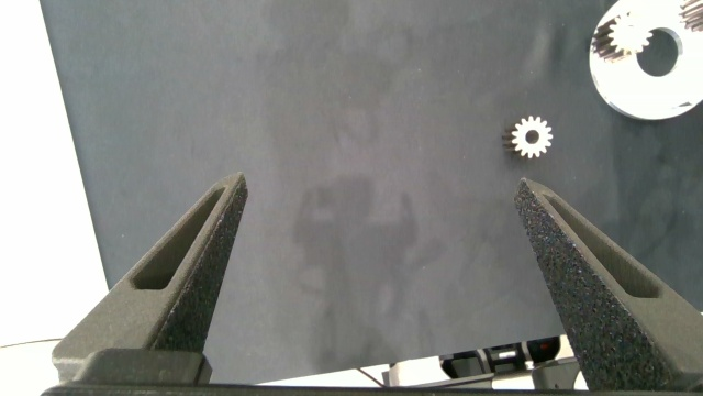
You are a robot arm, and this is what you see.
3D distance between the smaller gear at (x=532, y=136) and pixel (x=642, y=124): 13cm
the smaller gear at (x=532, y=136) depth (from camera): 37cm
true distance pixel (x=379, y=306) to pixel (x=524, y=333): 17cm
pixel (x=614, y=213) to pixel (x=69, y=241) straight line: 61cm
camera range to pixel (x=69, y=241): 39cm
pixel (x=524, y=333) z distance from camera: 41cm
